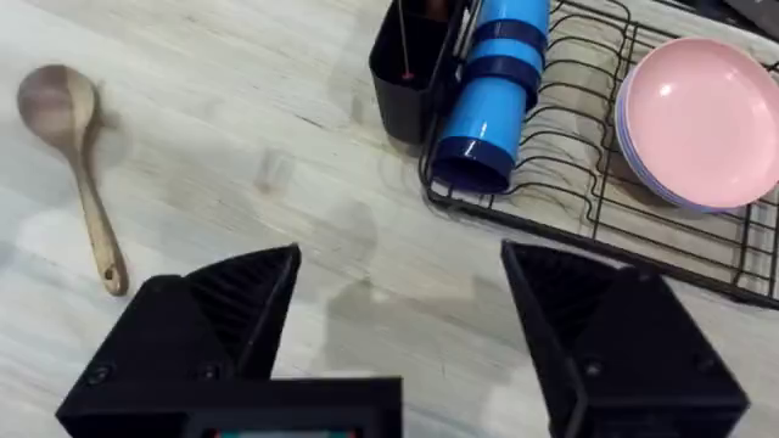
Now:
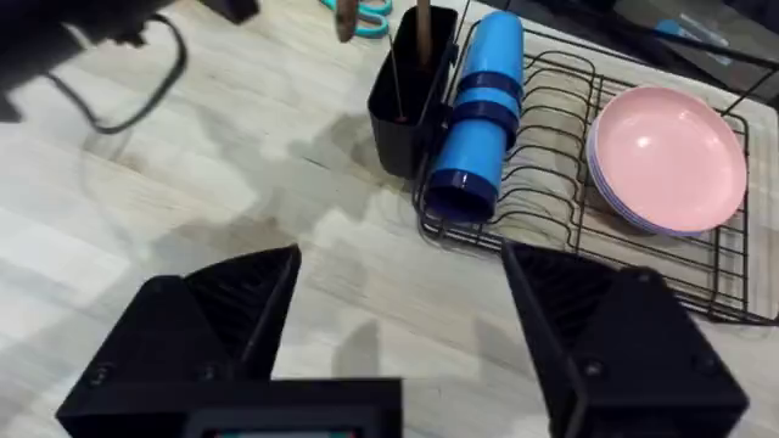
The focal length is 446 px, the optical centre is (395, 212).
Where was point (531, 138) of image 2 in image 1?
[553, 96]
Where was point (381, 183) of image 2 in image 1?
[383, 144]
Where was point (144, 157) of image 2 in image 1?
[119, 115]
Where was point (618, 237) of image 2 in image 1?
[642, 210]
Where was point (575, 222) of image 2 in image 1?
[595, 192]
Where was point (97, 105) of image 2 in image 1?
[62, 51]
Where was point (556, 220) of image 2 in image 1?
[575, 192]
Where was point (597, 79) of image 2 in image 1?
[631, 27]
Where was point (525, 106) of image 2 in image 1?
[548, 60]
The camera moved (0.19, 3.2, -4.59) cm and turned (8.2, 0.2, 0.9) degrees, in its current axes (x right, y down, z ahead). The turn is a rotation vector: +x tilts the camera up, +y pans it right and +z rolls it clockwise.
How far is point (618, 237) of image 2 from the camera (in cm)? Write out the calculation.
In image 1: (642, 210)
Lens distortion: small
Without the rotation = (642, 210) rotated by (-8.2, -0.2, -0.9) degrees = (643, 270)
Parallax in y = 270 − 237 = 33 px
Pixels from centre = 270 − 212 = 58 px
Depth = (focal length × move down − pixels from centre × move ahead) ÷ parallax = (446 × 3.2 − 58 × (-4.59)) ÷ 33 = (1427.2 − (-266.22)) ÷ 33 = 1693.42 ÷ 33 = 51.3 cm
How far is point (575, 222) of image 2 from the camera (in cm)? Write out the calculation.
In image 1: (595, 192)
Lens distortion: small
Without the rotation = (595, 192) rotated by (-8.2, -0.2, -0.9) degrees = (594, 253)
Parallax in y = 253 − 222 = 31 px
Pixels from centre = 253 − 212 = 41 px
Depth = (focal length × move down − pixels from centre × move ahead) ÷ parallax = (446 × 3.2 − 41 × (-4.59)) ÷ 31 = (1427.2 − (-188.19)) ÷ 31 = 1615.39 ÷ 31 = 52.1 cm
